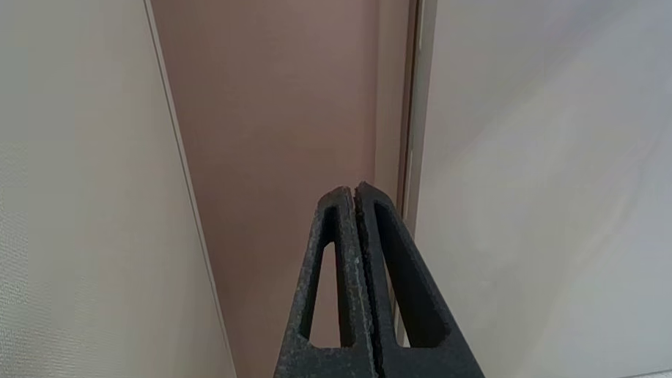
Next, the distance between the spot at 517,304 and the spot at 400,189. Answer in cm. About 31.7 cm
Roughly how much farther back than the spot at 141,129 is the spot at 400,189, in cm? About 28.7 cm
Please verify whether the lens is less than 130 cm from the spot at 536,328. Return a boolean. True
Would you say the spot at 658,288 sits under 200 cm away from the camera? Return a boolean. True
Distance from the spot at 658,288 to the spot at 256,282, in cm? About 69.0 cm
